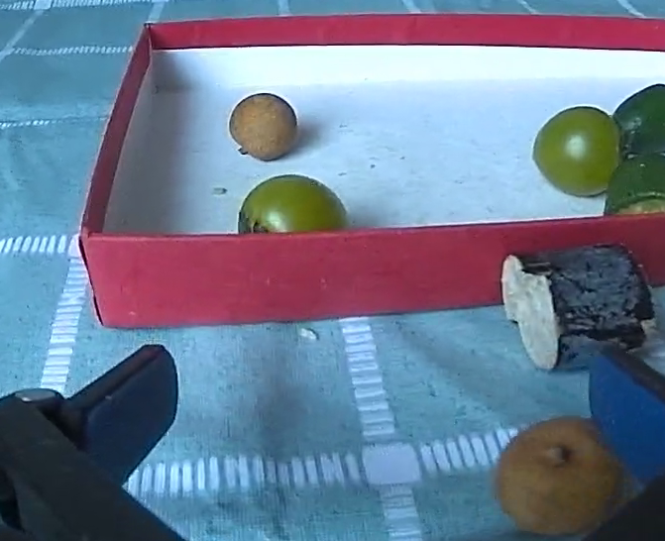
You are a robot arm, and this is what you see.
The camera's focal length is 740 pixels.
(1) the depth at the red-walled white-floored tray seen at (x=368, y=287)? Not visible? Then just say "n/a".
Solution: The depth is 21.3 centimetres.
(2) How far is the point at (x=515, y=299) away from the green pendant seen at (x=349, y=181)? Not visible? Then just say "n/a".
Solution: n/a
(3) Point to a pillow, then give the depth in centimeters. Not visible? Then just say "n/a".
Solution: n/a
